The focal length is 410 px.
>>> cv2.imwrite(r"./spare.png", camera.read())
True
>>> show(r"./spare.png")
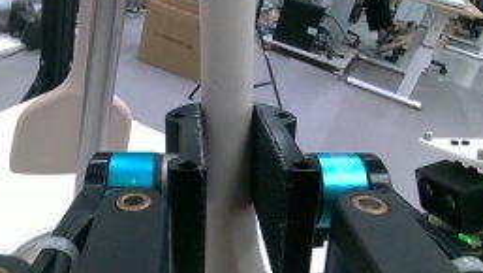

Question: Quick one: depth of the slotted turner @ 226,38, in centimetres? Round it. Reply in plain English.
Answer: Estimated at 9 centimetres.

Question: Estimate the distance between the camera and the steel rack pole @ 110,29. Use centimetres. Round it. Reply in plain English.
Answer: I'd say 22 centimetres.

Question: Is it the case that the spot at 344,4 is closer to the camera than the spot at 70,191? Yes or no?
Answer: No

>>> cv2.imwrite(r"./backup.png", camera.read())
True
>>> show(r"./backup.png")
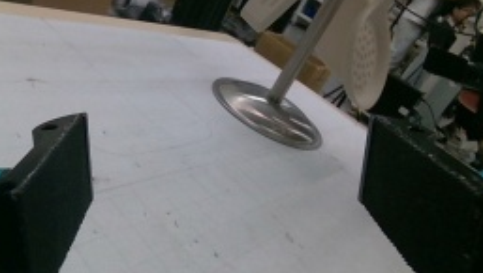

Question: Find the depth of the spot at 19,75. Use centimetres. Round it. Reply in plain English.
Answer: That's 30 centimetres.

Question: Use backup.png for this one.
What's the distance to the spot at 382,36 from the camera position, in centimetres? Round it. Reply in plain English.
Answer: It's roughly 46 centimetres from the lens.

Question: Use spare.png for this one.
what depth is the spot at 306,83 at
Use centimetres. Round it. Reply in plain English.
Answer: Roughly 271 centimetres.

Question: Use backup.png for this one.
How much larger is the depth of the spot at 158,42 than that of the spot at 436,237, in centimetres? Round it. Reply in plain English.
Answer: Depth difference is 46 centimetres.

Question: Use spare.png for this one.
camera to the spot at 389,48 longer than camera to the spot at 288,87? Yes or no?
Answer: Yes

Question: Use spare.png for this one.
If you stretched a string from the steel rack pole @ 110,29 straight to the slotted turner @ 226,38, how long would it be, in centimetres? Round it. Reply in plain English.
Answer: It's about 15 centimetres.

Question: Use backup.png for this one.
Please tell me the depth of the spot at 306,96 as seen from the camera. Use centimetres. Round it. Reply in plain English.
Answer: Around 66 centimetres.

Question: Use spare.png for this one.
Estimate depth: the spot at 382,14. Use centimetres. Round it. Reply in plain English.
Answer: Around 342 centimetres.

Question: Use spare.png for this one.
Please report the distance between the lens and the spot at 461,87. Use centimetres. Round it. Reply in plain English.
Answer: Close to 360 centimetres.

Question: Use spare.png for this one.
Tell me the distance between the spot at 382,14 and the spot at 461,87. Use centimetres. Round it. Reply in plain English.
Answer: Looks like 91 centimetres.

